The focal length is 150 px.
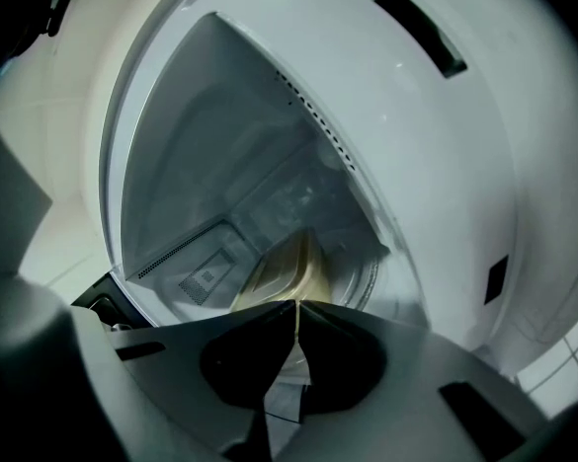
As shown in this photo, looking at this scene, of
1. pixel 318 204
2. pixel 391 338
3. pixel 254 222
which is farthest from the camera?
pixel 254 222

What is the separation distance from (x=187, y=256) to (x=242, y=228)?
156 mm

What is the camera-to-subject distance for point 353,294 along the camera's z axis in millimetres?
127

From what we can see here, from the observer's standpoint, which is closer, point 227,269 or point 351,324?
point 351,324

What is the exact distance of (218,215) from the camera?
1.058 feet

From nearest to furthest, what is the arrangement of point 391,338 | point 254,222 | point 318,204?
point 391,338 → point 318,204 → point 254,222

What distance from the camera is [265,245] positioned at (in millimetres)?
387

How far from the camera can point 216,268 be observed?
31.1cm

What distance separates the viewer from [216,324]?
0.205 ft

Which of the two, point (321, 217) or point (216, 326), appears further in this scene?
point (321, 217)

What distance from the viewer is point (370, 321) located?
0.06 meters

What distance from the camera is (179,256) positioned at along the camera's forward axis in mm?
235

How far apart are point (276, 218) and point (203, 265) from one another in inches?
7.52

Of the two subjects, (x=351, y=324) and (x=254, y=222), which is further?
(x=254, y=222)

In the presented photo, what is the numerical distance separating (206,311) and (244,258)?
0.16 meters

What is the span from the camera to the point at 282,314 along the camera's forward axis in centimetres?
8.9

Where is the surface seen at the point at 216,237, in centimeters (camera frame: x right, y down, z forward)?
(-17.0, 1.5, 33.4)

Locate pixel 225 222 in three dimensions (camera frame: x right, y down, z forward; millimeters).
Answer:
(-157, -21, 356)

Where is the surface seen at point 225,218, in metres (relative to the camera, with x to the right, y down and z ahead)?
(-0.158, -0.031, 0.359)

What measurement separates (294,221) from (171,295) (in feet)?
0.91

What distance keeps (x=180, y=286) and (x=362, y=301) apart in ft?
0.92

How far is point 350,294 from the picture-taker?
0.13 m

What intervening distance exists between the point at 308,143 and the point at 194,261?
1.047 ft
